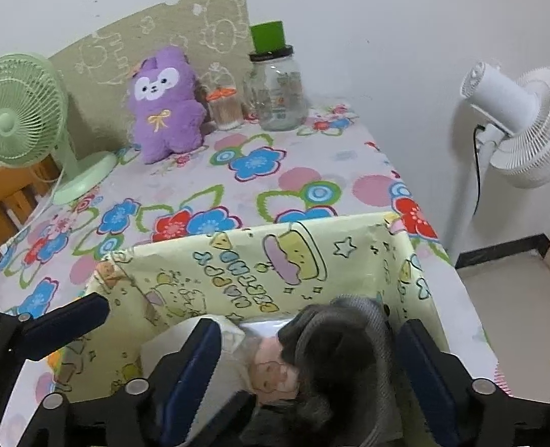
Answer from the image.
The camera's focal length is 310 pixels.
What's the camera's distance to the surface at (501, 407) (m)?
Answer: ~0.052 meters
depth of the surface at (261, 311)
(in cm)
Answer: ~21.3 centimeters
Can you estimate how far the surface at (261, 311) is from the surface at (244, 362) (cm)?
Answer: ~4.0 centimeters
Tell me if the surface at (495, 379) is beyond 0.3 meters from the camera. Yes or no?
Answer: No
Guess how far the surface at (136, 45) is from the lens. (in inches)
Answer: ~20.2 inches
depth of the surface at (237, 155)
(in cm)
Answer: ~47.2 centimeters
